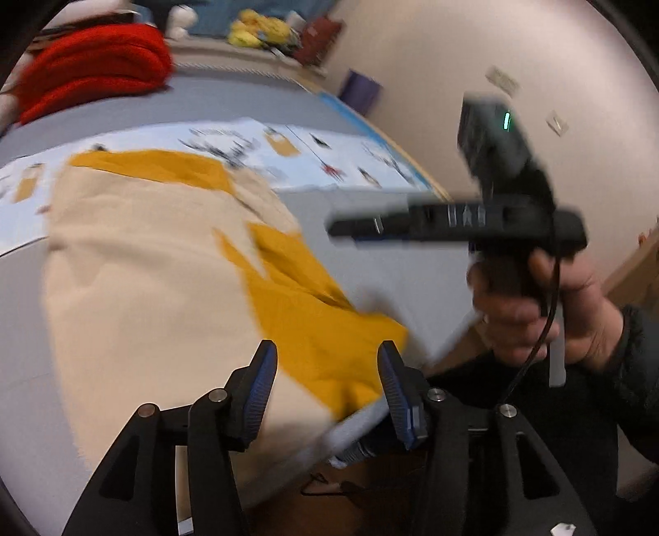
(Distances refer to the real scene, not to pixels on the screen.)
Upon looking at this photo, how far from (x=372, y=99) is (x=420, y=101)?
0.290 meters

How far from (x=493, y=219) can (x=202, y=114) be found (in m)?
0.691

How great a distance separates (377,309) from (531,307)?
0.262m

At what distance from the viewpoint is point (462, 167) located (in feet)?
3.420

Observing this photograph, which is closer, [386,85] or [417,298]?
[417,298]

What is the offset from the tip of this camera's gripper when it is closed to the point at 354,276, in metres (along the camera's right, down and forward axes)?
(0.042, -0.042, 0.271)

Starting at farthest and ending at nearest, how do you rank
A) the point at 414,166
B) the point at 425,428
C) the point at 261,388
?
the point at 414,166
the point at 261,388
the point at 425,428

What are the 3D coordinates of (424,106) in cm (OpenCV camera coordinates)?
(51.2, -91.8, 103.6)

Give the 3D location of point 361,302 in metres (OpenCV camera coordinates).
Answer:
(0.049, 0.032, 0.375)

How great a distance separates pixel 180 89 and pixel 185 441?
3.087 ft

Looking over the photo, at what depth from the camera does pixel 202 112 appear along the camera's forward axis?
50.5 cm

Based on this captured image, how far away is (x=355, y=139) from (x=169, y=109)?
0.625 metres

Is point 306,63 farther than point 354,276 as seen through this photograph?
Yes

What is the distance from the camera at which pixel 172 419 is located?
0.059m

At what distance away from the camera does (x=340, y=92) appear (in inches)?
46.23

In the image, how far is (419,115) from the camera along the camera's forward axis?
1081 millimetres

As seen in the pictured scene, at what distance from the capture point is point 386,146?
88.8 cm

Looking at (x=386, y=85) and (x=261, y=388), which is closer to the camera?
(x=261, y=388)

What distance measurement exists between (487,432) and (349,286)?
32.9 cm

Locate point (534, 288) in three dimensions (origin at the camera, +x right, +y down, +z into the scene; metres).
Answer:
(0.147, 0.006, 0.136)

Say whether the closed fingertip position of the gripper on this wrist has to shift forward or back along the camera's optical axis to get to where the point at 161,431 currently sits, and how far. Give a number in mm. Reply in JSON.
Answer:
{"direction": "back", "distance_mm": 77}

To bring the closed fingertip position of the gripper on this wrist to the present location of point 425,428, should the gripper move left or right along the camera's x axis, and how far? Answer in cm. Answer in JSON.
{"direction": "right", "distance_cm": 2.9}

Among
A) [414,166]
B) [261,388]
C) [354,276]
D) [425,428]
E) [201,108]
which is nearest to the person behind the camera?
[425,428]

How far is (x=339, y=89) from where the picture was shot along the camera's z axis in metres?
1.178

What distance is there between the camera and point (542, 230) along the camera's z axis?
10.5cm

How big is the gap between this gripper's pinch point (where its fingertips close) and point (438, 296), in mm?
418

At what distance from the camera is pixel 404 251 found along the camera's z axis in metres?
0.516
